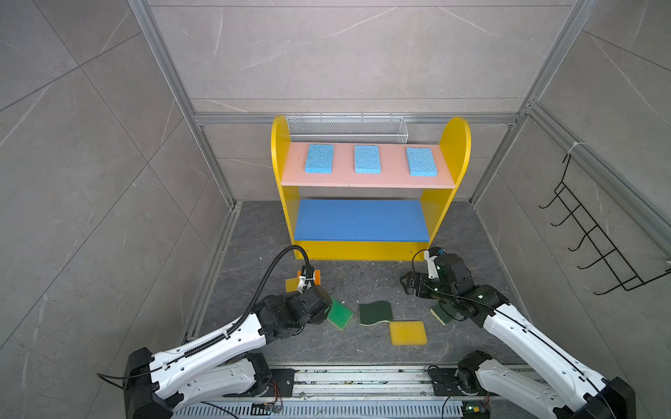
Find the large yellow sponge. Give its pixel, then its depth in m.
(402, 333), 0.828 m
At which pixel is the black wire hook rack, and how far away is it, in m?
(628, 279), 0.594 m
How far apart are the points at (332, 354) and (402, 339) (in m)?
0.23
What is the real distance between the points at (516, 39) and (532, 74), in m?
0.14
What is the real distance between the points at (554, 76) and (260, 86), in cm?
95.5
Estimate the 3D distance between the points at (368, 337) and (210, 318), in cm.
54.2
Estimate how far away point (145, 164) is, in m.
0.73
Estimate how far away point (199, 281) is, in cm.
101.9
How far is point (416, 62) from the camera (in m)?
0.80
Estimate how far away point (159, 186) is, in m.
0.78
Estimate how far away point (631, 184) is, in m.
0.60
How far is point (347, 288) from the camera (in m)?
0.95
